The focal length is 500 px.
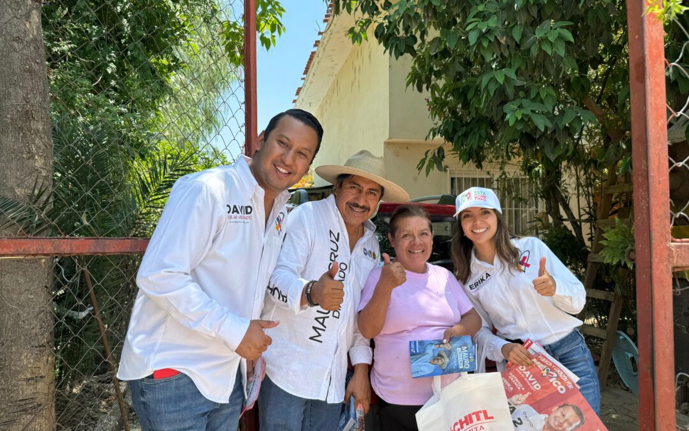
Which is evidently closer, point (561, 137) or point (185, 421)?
point (185, 421)

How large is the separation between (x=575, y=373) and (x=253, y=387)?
1589mm

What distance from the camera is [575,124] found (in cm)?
373

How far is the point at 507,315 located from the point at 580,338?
0.39 metres

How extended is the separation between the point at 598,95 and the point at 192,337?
5908 mm

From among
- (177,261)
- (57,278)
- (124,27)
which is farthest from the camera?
(124,27)

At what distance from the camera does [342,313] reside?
2.27 m

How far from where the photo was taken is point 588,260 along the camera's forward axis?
19.3 feet

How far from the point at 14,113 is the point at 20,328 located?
0.99 m

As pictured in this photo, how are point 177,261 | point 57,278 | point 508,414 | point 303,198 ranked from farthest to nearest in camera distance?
point 303,198, point 57,278, point 508,414, point 177,261

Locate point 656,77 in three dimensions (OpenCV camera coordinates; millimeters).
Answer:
(1145, -505, 1829)

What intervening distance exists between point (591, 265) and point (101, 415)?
525cm

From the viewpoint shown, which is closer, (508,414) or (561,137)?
(508,414)

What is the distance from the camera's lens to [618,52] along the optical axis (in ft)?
16.5

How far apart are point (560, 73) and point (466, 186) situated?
19.9 feet

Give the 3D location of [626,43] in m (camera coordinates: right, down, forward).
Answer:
(2.89, -1.76, 5.12)

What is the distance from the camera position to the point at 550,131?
391 centimetres

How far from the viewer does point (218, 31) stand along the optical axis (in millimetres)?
3596

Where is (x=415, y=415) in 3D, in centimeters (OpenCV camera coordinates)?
(32, 89, 223)

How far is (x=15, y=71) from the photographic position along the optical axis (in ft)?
7.48

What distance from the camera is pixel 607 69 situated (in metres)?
5.50

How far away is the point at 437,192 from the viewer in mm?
9664
